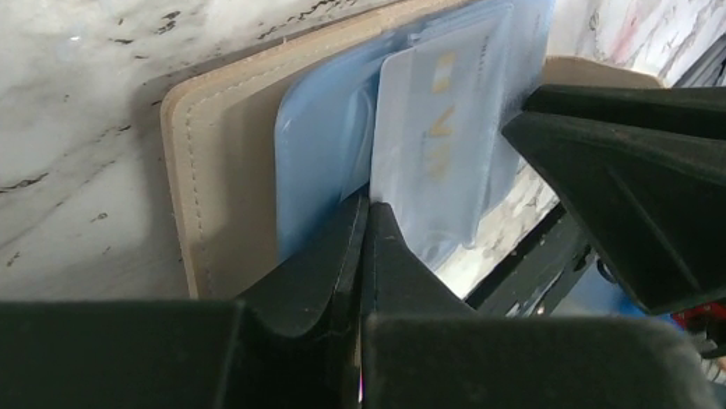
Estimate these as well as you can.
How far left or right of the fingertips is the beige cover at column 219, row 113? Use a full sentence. Compared with the fingertips, the beige cover at column 219, row 113 sits off to the side by 2.4 centimeters to the left.
